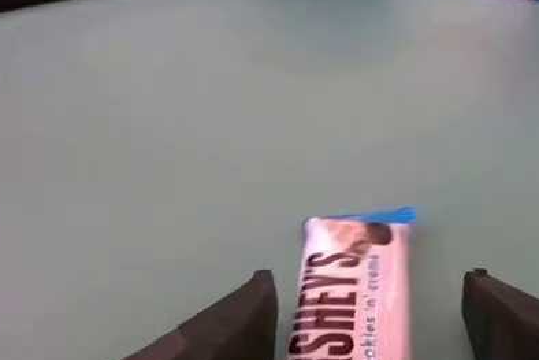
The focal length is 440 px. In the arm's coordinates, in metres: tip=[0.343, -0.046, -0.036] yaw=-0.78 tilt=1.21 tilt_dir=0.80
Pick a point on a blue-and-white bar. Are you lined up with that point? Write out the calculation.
Blue-and-white bar: at (349, 340)
Going straight down, the gripper lands at: (373, 291)
Offset right in the picture ≈ -0.006 m
Offset up in the picture ≈ -0.016 m
Picture right, in the arm's axes = (cos(yaw), sin(yaw)) = (cos(-0.78), sin(-0.78)) = (0.711, -0.703)
Picture up, in the arm's axes = (-sin(yaw), cos(yaw)) = (0.703, 0.711)
Move = offset right * picture right + offset up * picture up = -0.006 * (0.711, -0.703) + (-0.016) * (0.703, 0.711) = (-0.016, -0.007) m
New position = tip + move = (0.343, -0.046) + (-0.016, -0.007) = (0.327, -0.053) m
Length of the move = sqrt((-0.016)^2 + (-0.007)^2) = 0.017 m
Lined up (within 0.02 m)? 0.017 < 0.02, so yes
